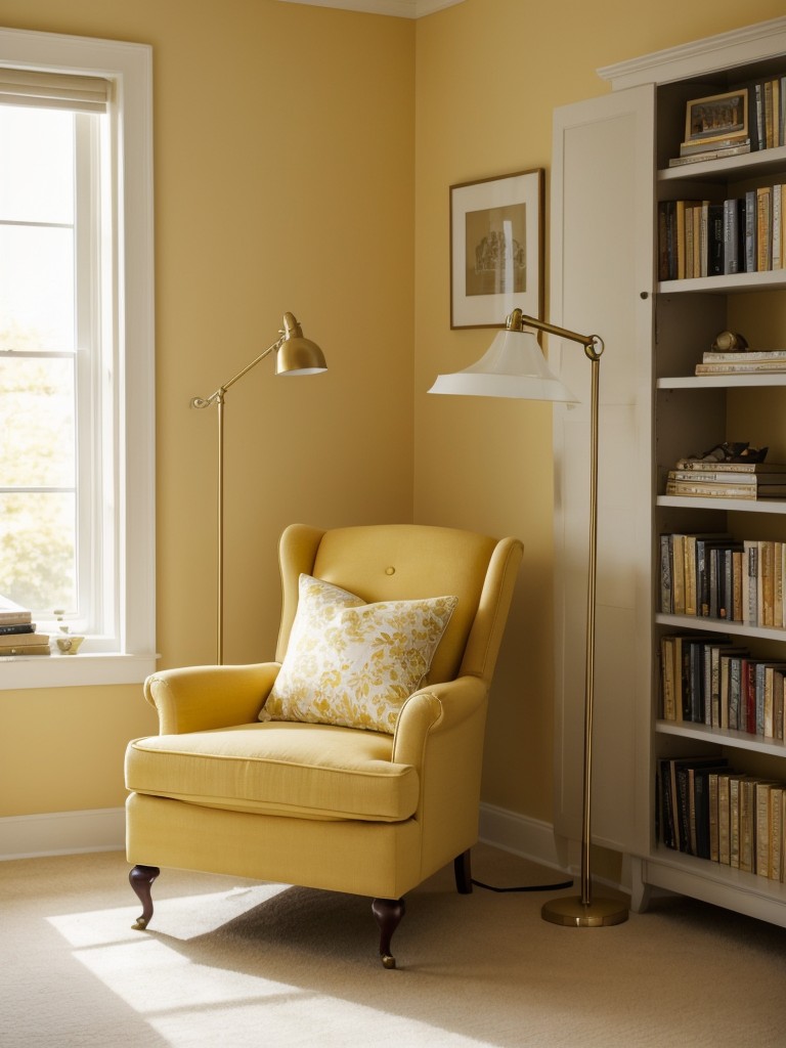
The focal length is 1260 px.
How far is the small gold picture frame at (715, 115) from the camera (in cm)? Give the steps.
Edges: (685, 115), (748, 115)
Actual span ≈ 15.4 cm
Span in the image = 748 - 685 = 63 px
Distance = focal length × actual span / span in the image = 1260 × 15.4 / 63 = 308.0 cm
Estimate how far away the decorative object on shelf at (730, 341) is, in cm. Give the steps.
Edges: (711, 345), (748, 345)
Actual span ≈ 9.3 cm
Span in the image = 748 - 711 = 37 px
Distance = focal length × actual span / span in the image = 1260 × 9.3 / 37 = 316.7 cm
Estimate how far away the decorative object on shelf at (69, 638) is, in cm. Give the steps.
Edges: (62, 609), (64, 655)
Actual span ≈ 14.0 cm
Span in the image = √((64 - 62)² + (655 - 609)²) = 46 px
Distance = focal length × actual span / span in the image = 1260 × 14.0 / 46 = 383.5 cm
